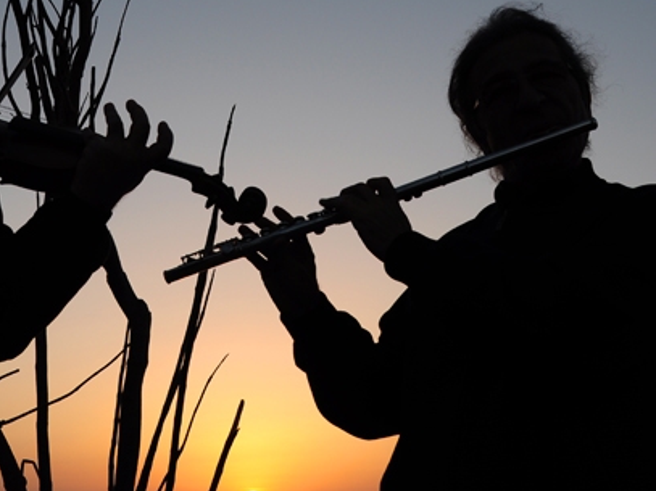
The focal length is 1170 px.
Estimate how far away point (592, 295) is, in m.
1.374
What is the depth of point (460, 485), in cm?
139.7
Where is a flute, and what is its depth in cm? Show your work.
Location: (336, 218)
Edge pixels: (165, 276), (597, 121)
Size in the image = sqrt((597 - 165)**2 + (276 - 121)**2) = 459 px
Physical size ~ 68.1 cm
Distance = focal length * physical size / size in the image = 1170 * 68.1 / 459 = 173.6 cm
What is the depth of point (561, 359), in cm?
137.6
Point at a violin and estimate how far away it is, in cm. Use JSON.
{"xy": [33, 152], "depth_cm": 162.7}
